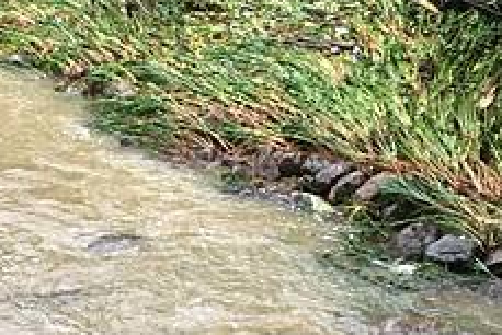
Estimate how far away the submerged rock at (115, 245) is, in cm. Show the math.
Edge pixels: (87, 250), (141, 235)
Real span ≈ 30.1 cm
Span in the image = sqrt((141 - 87)^2 + (250 - 235)^2) = 56 px
Focal length ≈ 1150 px
Distance from the camera = focal length * real span / span in the image = 1150 * 30.1 / 56 = 618.1 cm
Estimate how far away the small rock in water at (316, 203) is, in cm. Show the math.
Edge pixels: (292, 198), (334, 208)
Real span ≈ 26.0 cm
Span in the image = sqrt((334 - 292)^2 + (208 - 198)^2) = 43 px
Distance from the camera = focal length * real span / span in the image = 1150 * 26.0 / 43 = 695.3 cm
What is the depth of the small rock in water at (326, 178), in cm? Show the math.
Edge pixels: (310, 192), (341, 162)
Real span ≈ 26.4 cm
Span in the image = sqrt((341 - 310)^2 + (192 - 162)^2) = 43 px
Distance from the camera = focal length * real span / span in the image = 1150 * 26.4 / 43 = 706.0 cm
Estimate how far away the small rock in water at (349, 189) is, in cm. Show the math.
Edge pixels: (360, 169), (331, 204)
Real span ≈ 27.2 cm
Span in the image = sqrt((360 - 331)^2 + (204 - 169)^2) = 45 px
Distance from the camera = focal length * real span / span in the image = 1150 * 27.2 / 45 = 695.1 cm
